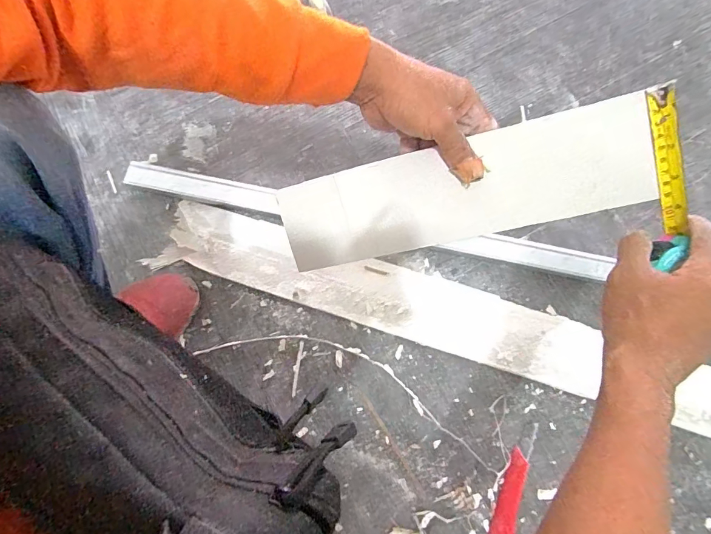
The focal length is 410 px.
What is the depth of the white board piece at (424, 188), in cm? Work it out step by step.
Opposite edges: (286, 234), (653, 143)
Actual size ≈ 35.6 cm
Apparent size = √((653 − 286)² + (234 − 143)²) = 378 px
Depth = focal length × actual size / apparent size = 410 × 35.6 / 378 = 38.6 cm
